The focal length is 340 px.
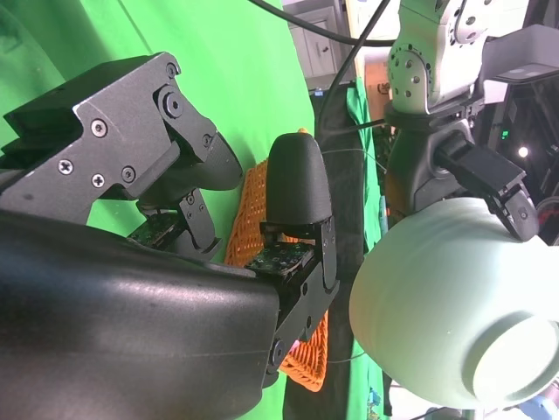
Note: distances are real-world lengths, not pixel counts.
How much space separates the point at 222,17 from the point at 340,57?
178.1 cm

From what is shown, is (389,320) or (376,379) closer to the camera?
(389,320)

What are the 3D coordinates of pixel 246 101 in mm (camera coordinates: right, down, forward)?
(-52, -151, 479)

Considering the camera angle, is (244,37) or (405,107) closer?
(405,107)

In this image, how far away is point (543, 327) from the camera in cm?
24.2

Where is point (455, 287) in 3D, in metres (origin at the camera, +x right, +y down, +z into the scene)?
(0.125, 0.057, 0.247)

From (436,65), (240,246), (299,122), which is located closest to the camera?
(436,65)

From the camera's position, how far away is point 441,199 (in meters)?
0.30

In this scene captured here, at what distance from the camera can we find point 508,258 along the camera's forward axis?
0.819ft

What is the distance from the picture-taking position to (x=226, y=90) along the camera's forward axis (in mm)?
424

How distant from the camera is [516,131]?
14.953 ft

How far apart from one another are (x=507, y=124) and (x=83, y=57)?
5.67 meters

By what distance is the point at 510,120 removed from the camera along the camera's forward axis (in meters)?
4.67

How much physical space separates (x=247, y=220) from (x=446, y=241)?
0.705 ft

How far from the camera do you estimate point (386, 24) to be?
213.7 centimetres

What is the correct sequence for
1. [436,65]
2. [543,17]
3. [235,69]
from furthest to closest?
[543,17] > [235,69] > [436,65]

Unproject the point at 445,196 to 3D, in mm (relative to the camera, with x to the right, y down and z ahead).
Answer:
(143, -11, 300)

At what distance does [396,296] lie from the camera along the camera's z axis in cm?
26.8

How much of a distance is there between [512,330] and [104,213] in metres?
0.29

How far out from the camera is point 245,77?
0.48 metres

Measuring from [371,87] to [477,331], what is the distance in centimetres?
215.8

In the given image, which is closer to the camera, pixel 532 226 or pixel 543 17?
pixel 532 226

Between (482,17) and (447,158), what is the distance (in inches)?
3.99
